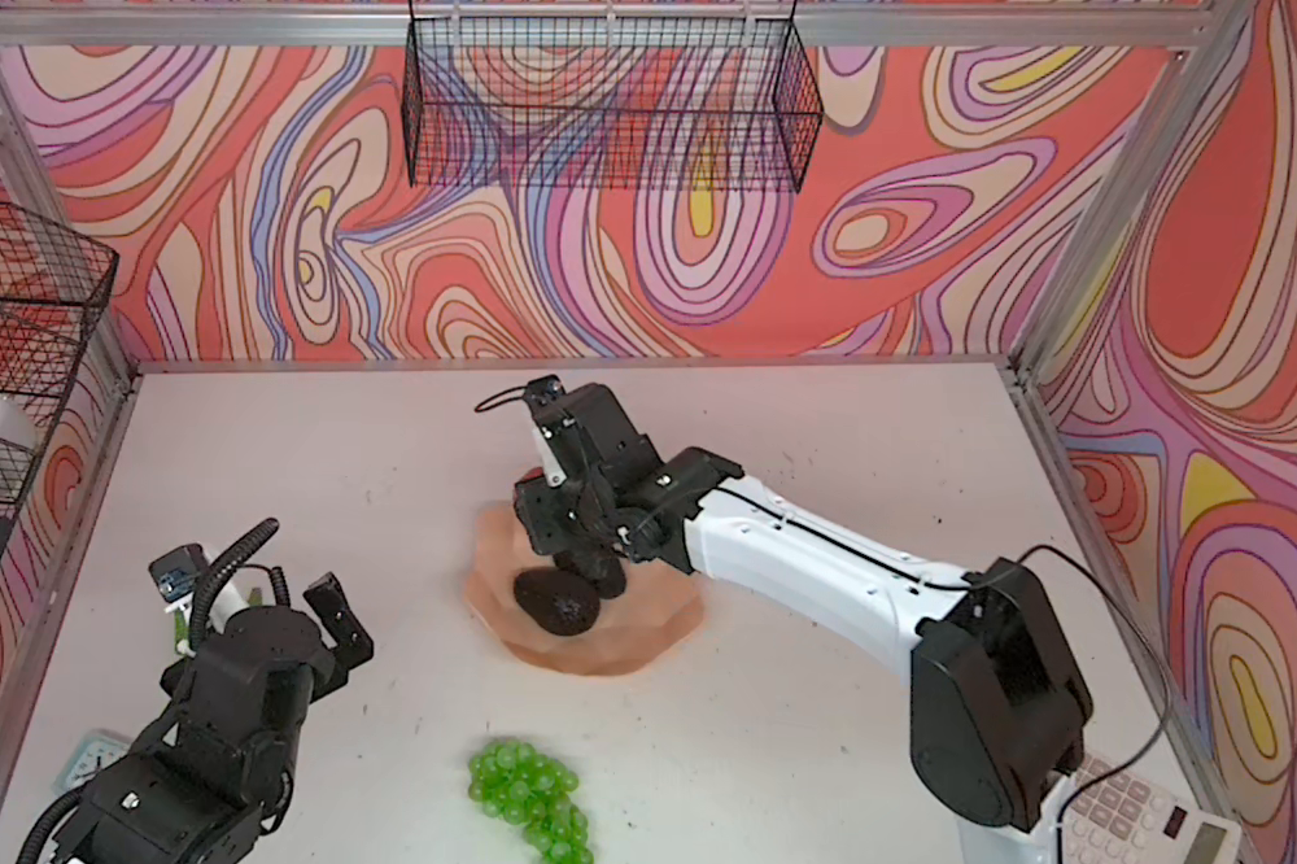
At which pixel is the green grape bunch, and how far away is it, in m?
(515, 782), 0.835 m
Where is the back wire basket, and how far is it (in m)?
(667, 81), 1.000 m
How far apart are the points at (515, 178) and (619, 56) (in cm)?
17.8
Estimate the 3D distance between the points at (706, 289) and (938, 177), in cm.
29.1
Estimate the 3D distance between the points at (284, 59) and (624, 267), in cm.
45.5
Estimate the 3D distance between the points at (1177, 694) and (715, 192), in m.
0.735
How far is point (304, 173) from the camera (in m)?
1.068
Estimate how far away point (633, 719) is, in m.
0.929
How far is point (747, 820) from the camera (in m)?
0.870
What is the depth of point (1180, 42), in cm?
93.3
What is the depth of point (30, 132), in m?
1.003
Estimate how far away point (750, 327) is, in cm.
124.6
